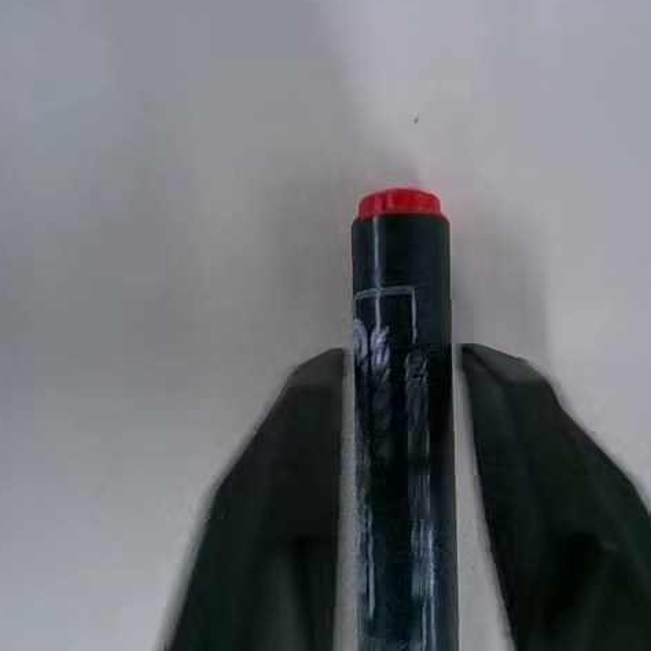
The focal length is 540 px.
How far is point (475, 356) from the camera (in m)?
0.088
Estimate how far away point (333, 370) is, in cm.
8.6
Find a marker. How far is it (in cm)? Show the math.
Position in the image: (405, 544)
Edge pixels: (356, 421), (451, 419)
Apparent span = √((451 - 356)² + (421 - 419)²) = 95 px
Real span ≈ 1.7 cm
Distance from the camera = focal length · real span / apparent span = 540 · 1.7 / 95 = 9.7 cm
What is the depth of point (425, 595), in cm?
9.1
